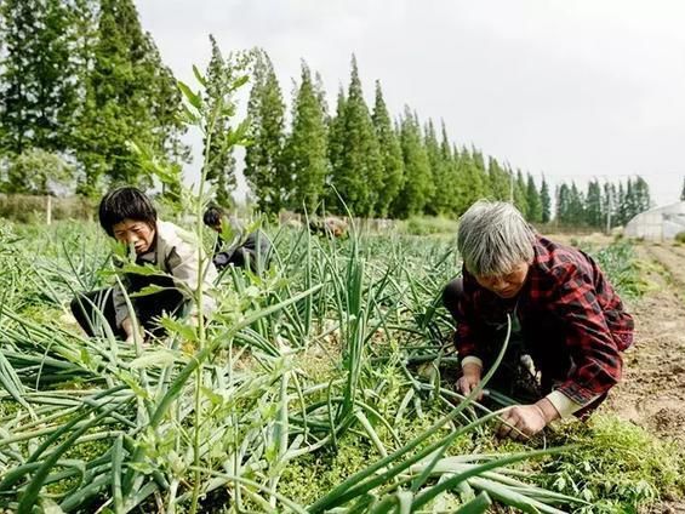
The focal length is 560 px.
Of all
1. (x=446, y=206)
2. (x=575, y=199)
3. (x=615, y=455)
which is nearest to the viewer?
(x=615, y=455)

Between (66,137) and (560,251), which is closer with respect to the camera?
(560,251)

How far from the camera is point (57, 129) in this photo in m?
17.3

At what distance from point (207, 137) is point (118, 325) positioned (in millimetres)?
1984

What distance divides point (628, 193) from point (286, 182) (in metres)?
44.5

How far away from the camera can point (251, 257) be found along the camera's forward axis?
288 centimetres

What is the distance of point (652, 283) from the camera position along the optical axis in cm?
650

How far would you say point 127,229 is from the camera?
2.29m

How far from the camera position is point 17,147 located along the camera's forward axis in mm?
16925

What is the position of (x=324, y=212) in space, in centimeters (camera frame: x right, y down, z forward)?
(-7, -17, 221)

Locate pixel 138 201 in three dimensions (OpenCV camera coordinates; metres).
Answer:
(-0.83, -0.22, 2.29)

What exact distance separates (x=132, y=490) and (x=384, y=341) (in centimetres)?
142

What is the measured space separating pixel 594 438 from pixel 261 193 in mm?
21455

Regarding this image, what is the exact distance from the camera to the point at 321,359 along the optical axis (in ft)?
6.33

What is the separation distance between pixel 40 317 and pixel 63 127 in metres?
16.8

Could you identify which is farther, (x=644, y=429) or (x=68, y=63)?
(x=68, y=63)

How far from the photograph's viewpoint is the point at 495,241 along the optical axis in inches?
57.9

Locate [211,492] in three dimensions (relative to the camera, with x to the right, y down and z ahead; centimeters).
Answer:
(-25, 45, 107)

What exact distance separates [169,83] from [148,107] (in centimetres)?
280

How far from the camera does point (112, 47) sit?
58.3 feet

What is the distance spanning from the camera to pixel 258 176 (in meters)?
22.3

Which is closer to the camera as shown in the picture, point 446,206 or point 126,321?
point 126,321

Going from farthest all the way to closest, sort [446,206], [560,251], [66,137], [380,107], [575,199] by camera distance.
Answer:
[575,199] > [446,206] > [380,107] > [66,137] > [560,251]
